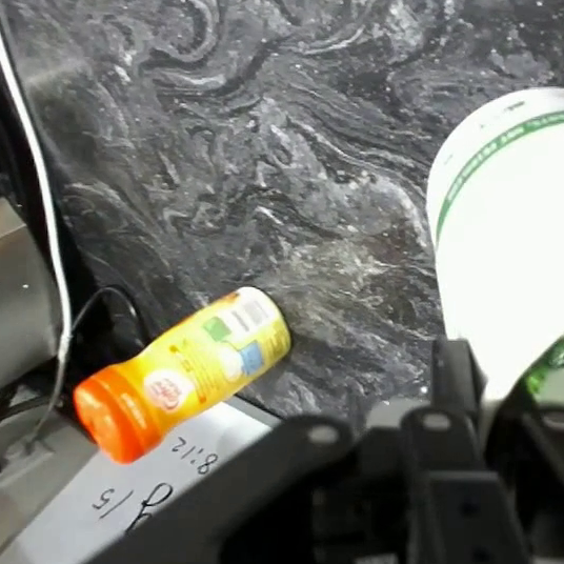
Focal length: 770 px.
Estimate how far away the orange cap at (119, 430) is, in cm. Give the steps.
Real size ~ 6.9 cm
Edge pixels: (92, 375), (134, 460)
Size in pixels = sqrt((134 - 92)**2 + (460 - 375)**2) = 95 px
Depth = focal length * real size / size in pixels = 770 * 6.9 / 95 = 55.9 cm
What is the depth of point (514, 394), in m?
0.141
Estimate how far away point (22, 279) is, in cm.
88.2
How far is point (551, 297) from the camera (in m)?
0.141
